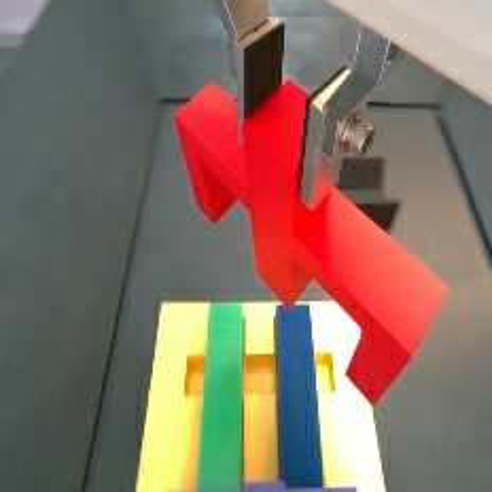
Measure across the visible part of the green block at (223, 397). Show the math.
Actual size ≈ 3.6 cm
Edge pixels: (204, 397), (242, 397)
Size in the image = 242 − 204 = 38 px
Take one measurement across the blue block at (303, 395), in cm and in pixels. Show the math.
Actual size ≈ 3.7 cm
Edge pixels: (279, 397), (317, 395)
Size in the image = √((317 − 279)² + (397 − 395)²) = 38 px
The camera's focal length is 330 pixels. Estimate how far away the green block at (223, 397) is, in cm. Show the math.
Depth = focal length × actual size / size in the image = 330 × 3.6 / 38 = 31.3 cm
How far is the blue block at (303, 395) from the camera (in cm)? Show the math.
Depth = focal length × actual size / size in the image = 330 × 3.7 / 38 = 32.1 cm
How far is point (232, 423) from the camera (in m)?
0.30
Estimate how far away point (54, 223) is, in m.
0.40
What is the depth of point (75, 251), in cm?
41.3
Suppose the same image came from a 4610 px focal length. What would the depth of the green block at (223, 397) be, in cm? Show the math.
Depth = focal length × actual size / size in the image = 4610 × 3.6 / 38 = 436.7 cm
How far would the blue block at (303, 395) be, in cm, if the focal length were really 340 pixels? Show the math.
Depth = focal length × actual size / size in the image = 340 × 3.7 / 38 = 33.1 cm
